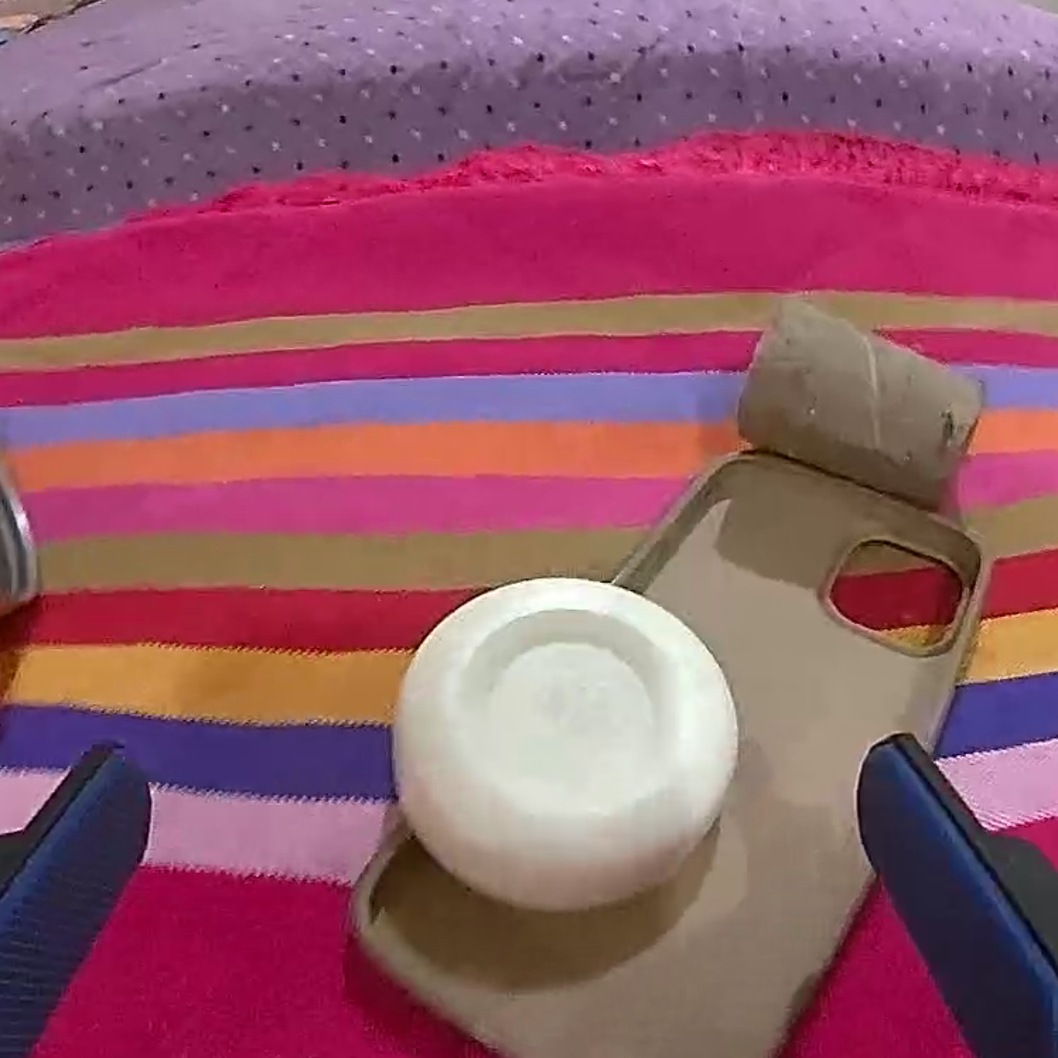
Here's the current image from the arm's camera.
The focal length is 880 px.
Prompt: How wide is the round cream plastic lid from the gripper's point of view, in centimetres? A rough figure will do.
Response: approx. 6 centimeters

Prompt: At what distance from the camera does the round cream plastic lid appear, in centimetres? A rough figure will do.
Response: approx. 14 centimeters

Prompt: What distance is the striped blanket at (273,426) from the camera at, in centimetres? A rough figure will do.
Response: approx. 24 centimeters

Prompt: Distance between the round cream plastic lid at (565,719) and the striped blanket at (273,426) please
(in centimetres) A rough figure will do.
Response: approx. 13 centimeters

